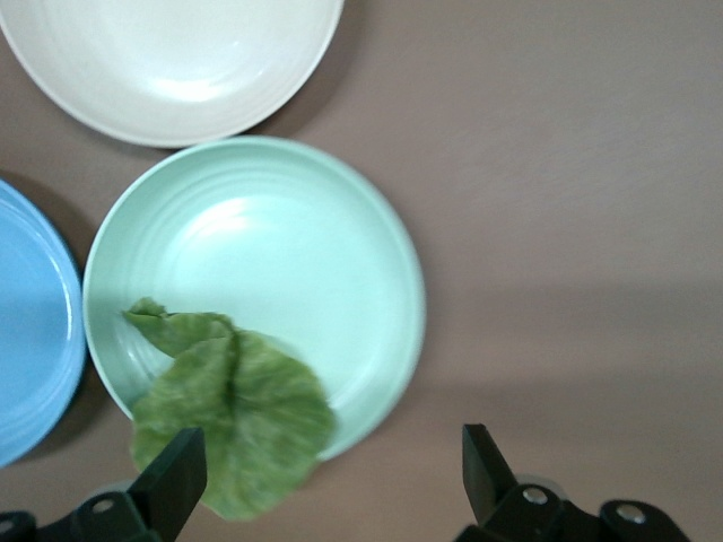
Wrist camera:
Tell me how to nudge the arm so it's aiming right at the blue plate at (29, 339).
left by 20.4 centimeters, then up by 0.3 centimeters
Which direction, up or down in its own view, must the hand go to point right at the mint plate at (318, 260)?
up
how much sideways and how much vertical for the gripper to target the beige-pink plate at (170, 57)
left by 10.8 centimeters, then up by 18.0 centimeters
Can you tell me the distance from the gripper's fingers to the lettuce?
13.4 centimeters
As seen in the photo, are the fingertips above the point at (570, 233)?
no
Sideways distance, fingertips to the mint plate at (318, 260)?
left by 1.7 centimeters
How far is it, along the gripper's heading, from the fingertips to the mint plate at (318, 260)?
11.5 centimeters
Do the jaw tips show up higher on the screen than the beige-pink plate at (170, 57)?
no
